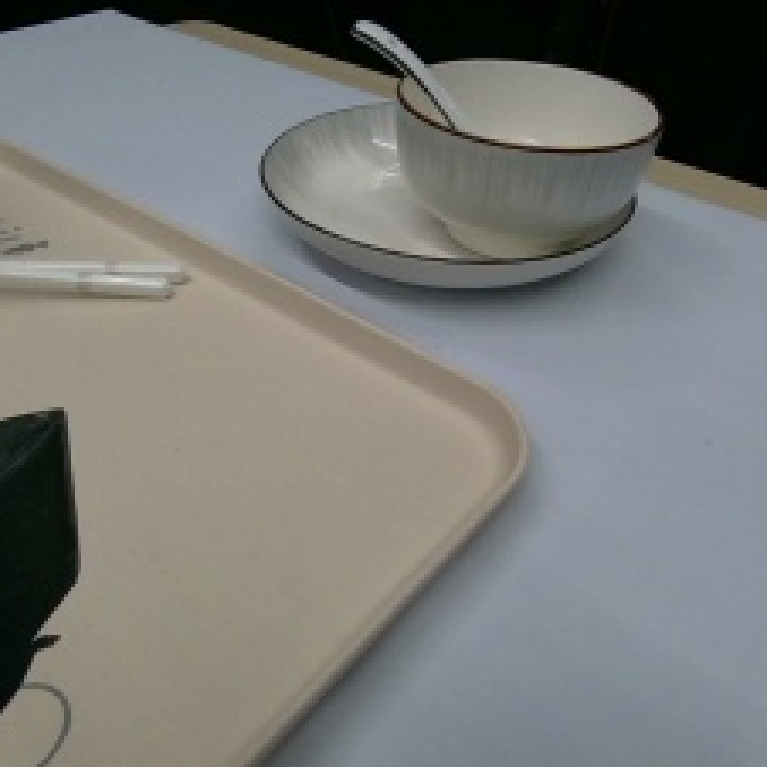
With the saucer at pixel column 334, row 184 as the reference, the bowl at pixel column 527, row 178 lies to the right in the picture.
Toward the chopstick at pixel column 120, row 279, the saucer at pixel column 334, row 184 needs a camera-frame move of 3.5 in to the left, 2.3 in down and 2.7 in back.
